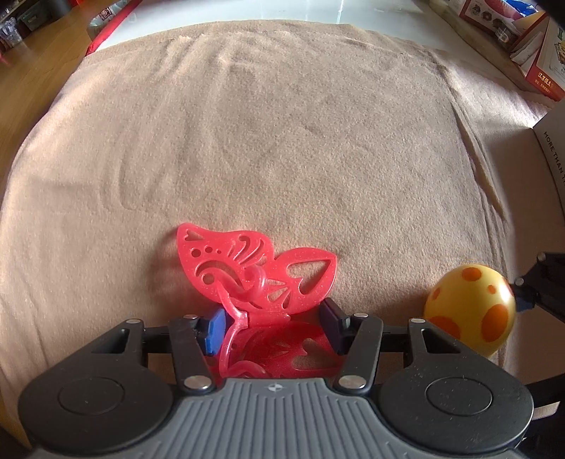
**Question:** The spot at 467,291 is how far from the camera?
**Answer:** 107 millimeters from the camera.

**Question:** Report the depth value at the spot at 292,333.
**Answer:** The depth is 136 millimeters.

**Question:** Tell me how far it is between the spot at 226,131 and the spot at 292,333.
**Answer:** Around 154 millimeters.

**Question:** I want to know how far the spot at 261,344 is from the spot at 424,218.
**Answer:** 145 millimeters or so.

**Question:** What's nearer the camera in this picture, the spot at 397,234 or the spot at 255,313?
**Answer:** Should be the spot at 255,313.

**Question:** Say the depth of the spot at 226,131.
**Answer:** Roughly 190 millimeters from the viewpoint.

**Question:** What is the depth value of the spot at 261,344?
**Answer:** It's roughly 132 millimeters from the lens.

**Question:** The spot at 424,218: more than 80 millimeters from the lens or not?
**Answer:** Yes.

